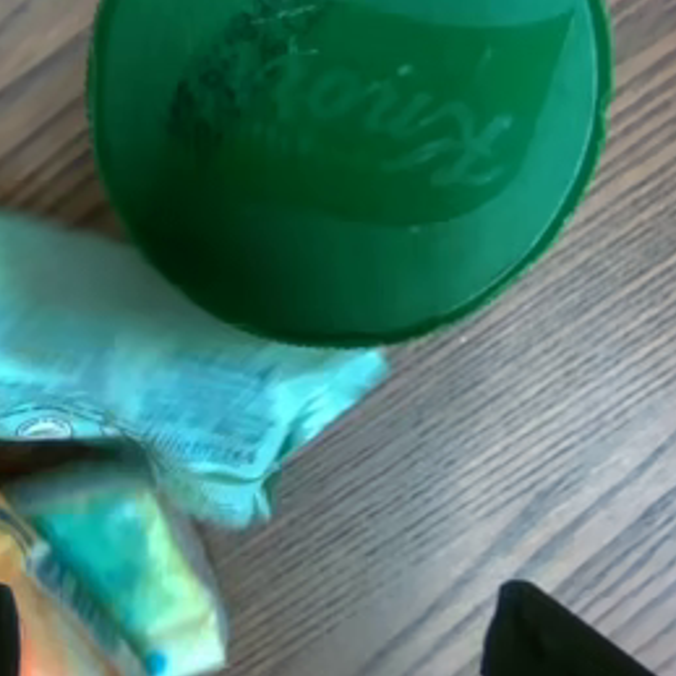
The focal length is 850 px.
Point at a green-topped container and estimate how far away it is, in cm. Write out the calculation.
Position in the image: (353, 50)
Endpoints: (90, 96), (606, 96)
Size in pixels = 606 - 90 = 516 px
Actual size: about 6.4 cm
Depth = focal length * actual size / size in pixels = 850 * 6.4 / 516 = 10.5 cm
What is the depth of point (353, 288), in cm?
11.3
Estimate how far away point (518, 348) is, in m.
0.20
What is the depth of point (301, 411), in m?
0.18
